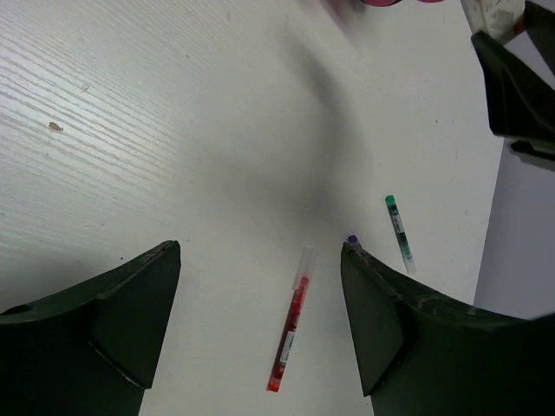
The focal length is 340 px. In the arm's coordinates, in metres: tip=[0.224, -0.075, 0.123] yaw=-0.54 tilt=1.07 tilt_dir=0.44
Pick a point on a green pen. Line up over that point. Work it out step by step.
Green pen: at (390, 199)
Going straight down, the gripper lands at: (143, 227)
Offset right in the image ≈ 0.327 m
Offset up in the image ≈ 0.011 m
Image right, in the arm's axes = (cos(yaw), sin(yaw)) = (cos(-0.54), sin(-0.54)) = (0.858, -0.514)
Image up, in the arm's axes = (-sin(yaw), cos(yaw)) = (0.514, 0.858)
Move = offset right × image right + offset up × image up = 0.327 × (0.858, -0.514) + 0.011 × (0.514, 0.858) = (0.286, -0.159) m
Goal = tip + move = (0.224, -0.075) + (0.286, -0.159) = (0.510, -0.234) m
Distance to move = √(0.286² + (-0.159)²) = 0.327 m
Lined up already (within 0.02 m)? 0.327 ≥ 0.02, so no
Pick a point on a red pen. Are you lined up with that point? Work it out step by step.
Red pen: at (305, 270)
Going straight down, the gripper lands at: (143, 227)
Offset right in the image ≈ 0.165 m
Offset up in the image ≈ -0.058 m
Image right, in the arm's axes = (cos(yaw), sin(yaw)) = (cos(-0.54), sin(-0.54)) = (0.858, -0.514)
Image up, in the arm's axes = (-sin(yaw), cos(yaw)) = (0.514, 0.858)
Move = offset right × image right + offset up × image up = 0.165 × (0.858, -0.514) + (-0.058) × (0.514, 0.858) = (0.112, -0.135) m
Goal = tip + move = (0.224, -0.075) + (0.112, -0.135) = (0.336, -0.210) m
Distance to move = √(0.112² + (-0.135)²) = 0.175 m
Lined up (within 0.02 m)? 0.175 ≥ 0.02, so no
